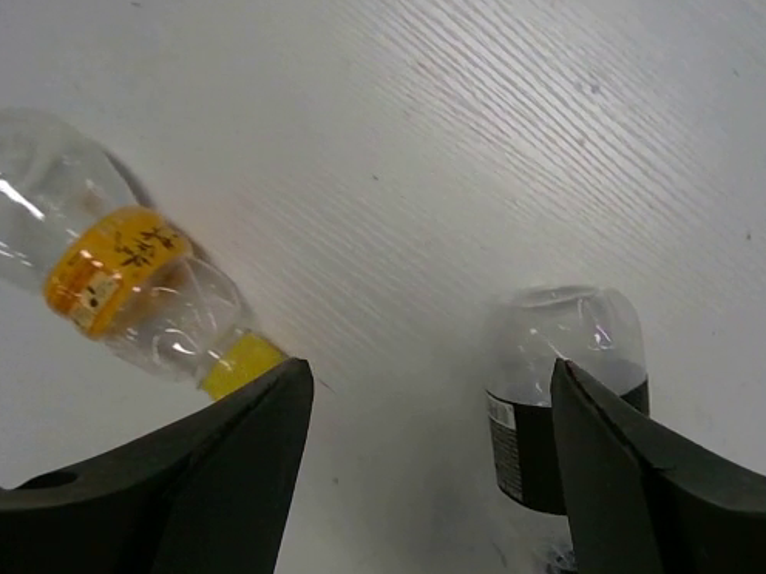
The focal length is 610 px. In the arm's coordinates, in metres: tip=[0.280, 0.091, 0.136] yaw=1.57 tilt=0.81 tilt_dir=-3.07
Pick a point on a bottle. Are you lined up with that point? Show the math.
Bottle: pixel (56, 222)
Where the gripper would land if lowered vertically: (463, 321)
Error right in the picture: about -0.193 m
Error up in the picture: about 0.044 m
Picture right, in the arm's axes = (cos(yaw), sin(yaw)) = (cos(1.57), sin(1.57)) = (0.001, 1.000)
Picture up, in the arm's axes = (-sin(yaw), cos(yaw)) = (-1.000, 0.001)
Move = error right * picture right + error up * picture up = -0.193 * (0.001, 1.000) + 0.044 * (-1.000, 0.001) = (-0.044, -0.193) m
Target = tip + move = (0.280, 0.091) + (-0.044, -0.193) = (0.236, -0.102) m
Length of the move = sqrt((-0.044)^2 + (-0.193)^2) = 0.198 m
Lined up (within 0.02 m)? 0.198 >= 0.02, so no
